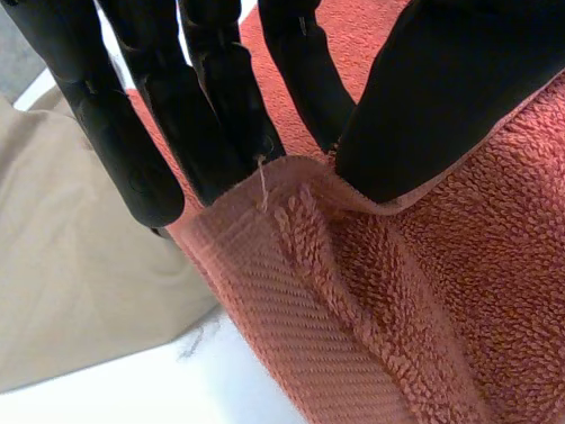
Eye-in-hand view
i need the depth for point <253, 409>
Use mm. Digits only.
168
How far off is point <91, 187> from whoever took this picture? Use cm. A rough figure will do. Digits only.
26
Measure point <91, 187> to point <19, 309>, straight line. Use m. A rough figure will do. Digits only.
0.08
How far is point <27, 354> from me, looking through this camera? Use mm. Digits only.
237
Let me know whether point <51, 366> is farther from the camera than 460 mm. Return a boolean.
False
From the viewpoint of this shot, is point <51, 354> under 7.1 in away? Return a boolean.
False
